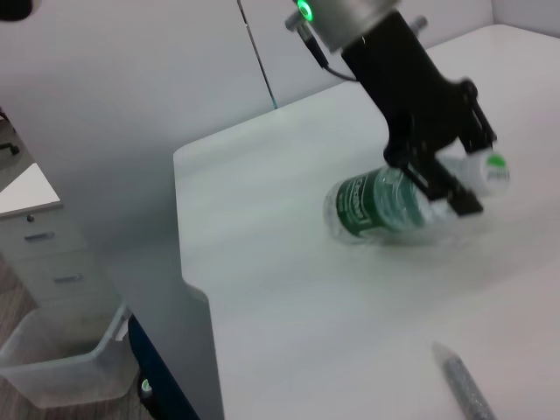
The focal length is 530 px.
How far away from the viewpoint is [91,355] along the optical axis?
1489 millimetres

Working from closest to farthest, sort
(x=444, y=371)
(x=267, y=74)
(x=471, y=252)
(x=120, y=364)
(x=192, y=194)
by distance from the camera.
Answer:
(x=444, y=371) < (x=471, y=252) < (x=192, y=194) < (x=267, y=74) < (x=120, y=364)

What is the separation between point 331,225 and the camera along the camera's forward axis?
0.544 metres

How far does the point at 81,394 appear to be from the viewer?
158.7 cm

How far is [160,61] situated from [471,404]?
0.668 metres

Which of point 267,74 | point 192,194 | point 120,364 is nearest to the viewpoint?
point 192,194

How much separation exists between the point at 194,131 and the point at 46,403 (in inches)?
47.24

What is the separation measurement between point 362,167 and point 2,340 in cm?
191.9

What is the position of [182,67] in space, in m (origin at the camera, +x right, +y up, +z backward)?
(-0.160, 0.223, -0.825)

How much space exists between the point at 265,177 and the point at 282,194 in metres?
0.063

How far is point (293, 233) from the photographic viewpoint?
0.563 metres

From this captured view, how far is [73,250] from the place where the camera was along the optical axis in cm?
158.6

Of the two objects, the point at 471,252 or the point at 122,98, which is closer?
the point at 471,252

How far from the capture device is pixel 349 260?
49.3 cm

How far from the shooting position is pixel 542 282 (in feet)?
1.311

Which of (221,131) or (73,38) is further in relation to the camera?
(221,131)

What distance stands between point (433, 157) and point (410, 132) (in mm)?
25

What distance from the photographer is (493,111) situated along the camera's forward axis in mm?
650

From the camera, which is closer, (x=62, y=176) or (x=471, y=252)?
(x=471, y=252)

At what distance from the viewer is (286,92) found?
890 mm

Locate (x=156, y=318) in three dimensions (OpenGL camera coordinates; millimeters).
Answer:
(-260, -216, -1067)

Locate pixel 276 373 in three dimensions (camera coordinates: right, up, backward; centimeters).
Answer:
(-0.7, -12.4, -40.6)

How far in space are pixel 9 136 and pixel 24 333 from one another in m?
3.287
